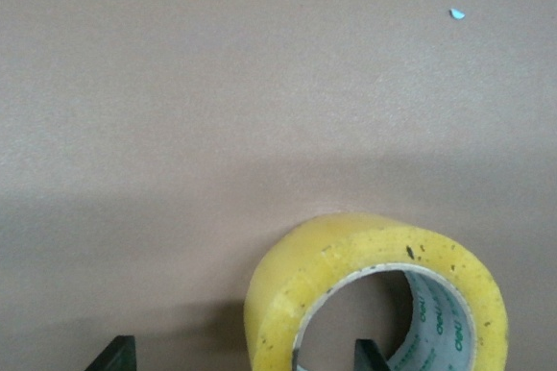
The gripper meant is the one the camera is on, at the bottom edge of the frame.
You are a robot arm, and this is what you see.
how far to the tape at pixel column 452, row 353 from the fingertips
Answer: About 0.091 m.
